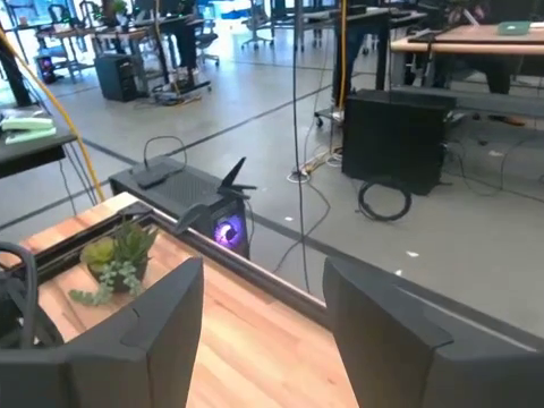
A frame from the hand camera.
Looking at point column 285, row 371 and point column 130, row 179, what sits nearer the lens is point column 285, row 371.
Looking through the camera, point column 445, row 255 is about 1.9 meters away.
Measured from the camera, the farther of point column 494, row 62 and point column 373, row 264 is point column 494, row 62.
